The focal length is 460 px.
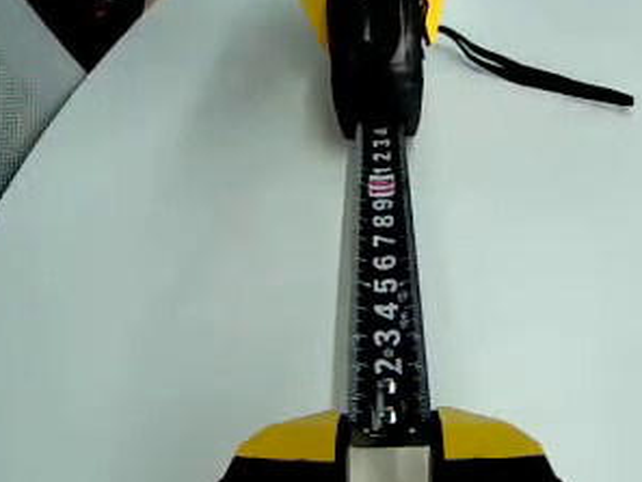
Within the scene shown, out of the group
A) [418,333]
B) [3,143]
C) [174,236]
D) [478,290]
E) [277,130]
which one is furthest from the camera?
[3,143]

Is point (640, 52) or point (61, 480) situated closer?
point (61, 480)

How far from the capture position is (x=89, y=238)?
0.220 meters

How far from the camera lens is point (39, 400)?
166mm

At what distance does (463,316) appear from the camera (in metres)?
0.165

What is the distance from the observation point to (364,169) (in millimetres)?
198

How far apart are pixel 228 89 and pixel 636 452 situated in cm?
29.5

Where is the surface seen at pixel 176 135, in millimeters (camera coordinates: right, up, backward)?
(-89, 62, -264)

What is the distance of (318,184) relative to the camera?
0.718 feet

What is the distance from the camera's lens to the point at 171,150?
0.254 meters

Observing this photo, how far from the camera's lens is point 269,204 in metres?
0.215

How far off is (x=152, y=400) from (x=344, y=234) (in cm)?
10.7

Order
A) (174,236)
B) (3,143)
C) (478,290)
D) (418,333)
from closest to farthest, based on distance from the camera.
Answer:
(418,333) → (478,290) → (174,236) → (3,143)

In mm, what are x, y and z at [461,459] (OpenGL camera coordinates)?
(26, -43, -79)

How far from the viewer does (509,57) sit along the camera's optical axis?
26.7cm

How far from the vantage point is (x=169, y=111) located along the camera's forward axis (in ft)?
0.925

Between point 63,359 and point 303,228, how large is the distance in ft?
0.418

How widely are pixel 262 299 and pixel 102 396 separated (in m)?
0.081

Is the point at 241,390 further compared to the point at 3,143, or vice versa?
the point at 3,143

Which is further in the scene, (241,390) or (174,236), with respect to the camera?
(174,236)

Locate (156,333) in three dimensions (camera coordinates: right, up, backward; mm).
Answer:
(-69, -39, -180)

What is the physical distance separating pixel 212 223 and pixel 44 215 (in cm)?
11.9

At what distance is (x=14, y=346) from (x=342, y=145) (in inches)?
7.89
